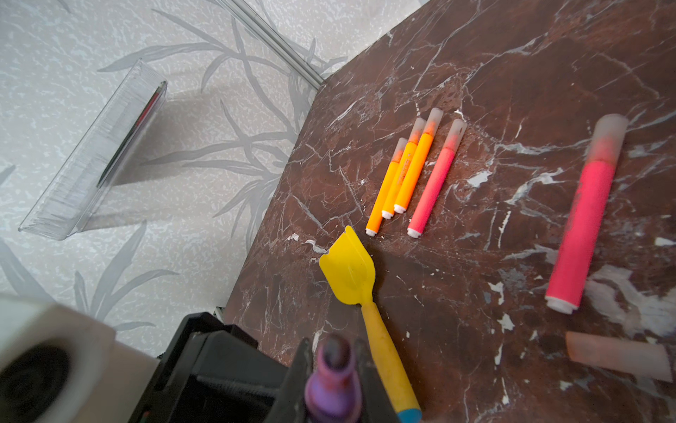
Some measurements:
If the yellow toy shovel drifted to the right in the image, would it gain clearance from the translucent pen cap at x=458, y=127? no
Going to the translucent pen cap at x=458, y=127 after the yellow toy shovel, would the gripper head right or left? right
Does a band rising from the image's bottom edge touch the translucent pen cap at x=458, y=127 before it touches the yellow toy shovel? no
